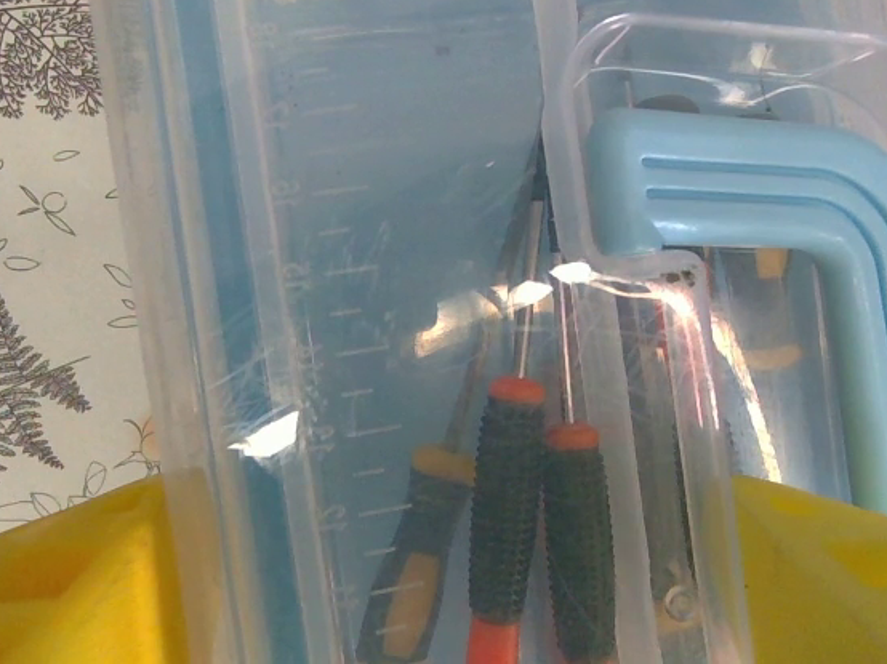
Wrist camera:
The lateral move that lines the hand up with the light-blue handle is 3 centimeters to the right.
From where the picture was taken, the light-blue handle is about 9 centimeters away.
